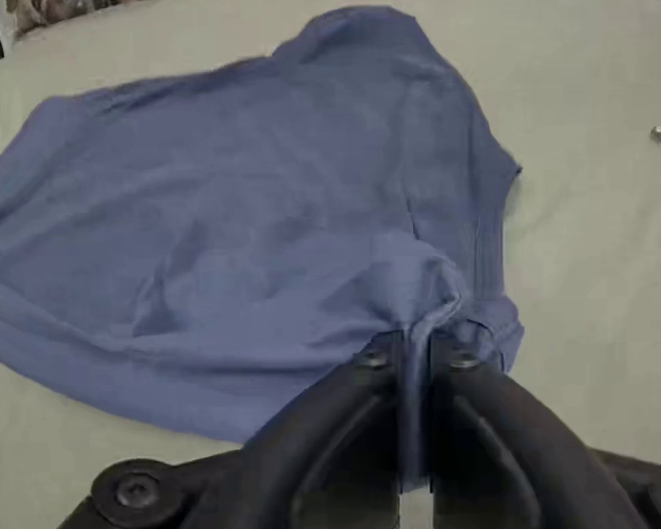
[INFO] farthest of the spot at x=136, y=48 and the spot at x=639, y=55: the spot at x=136, y=48
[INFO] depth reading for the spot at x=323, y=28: 380 mm
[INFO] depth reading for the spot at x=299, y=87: 360 mm
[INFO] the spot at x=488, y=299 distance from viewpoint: 208 mm
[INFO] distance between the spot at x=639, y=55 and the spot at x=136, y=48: 827 mm
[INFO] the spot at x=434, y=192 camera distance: 255 mm
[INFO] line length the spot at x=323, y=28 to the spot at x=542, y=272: 352 mm
